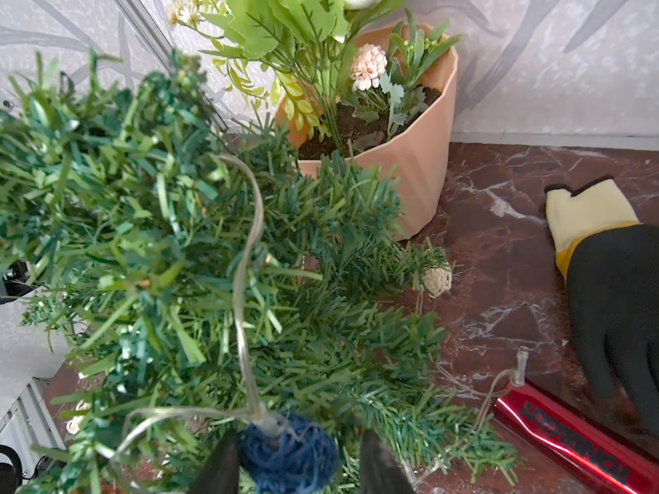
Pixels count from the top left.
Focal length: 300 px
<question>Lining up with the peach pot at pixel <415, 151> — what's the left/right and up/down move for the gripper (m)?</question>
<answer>0.110 meters right / 0.054 meters up</answer>
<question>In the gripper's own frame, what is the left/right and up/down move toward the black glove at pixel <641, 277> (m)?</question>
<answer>0.309 meters right / 0.039 meters down</answer>
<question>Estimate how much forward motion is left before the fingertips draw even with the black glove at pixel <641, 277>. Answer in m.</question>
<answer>About 0.179 meters</answer>
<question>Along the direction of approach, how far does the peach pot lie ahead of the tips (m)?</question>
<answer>About 0.241 meters</answer>
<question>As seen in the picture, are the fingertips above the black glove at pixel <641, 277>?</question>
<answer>No</answer>
